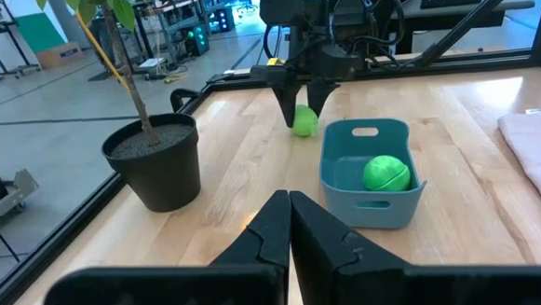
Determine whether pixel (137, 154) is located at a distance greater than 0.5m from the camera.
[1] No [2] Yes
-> 1
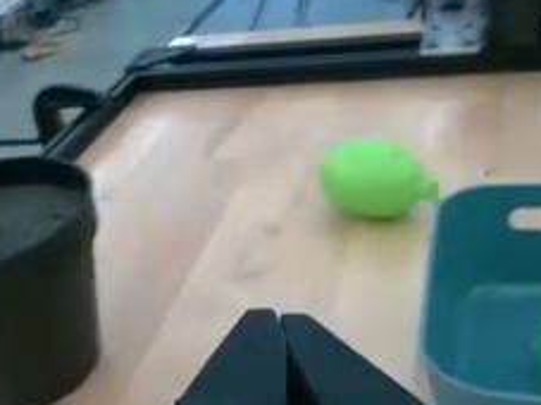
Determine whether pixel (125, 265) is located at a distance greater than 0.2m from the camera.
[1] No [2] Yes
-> 2
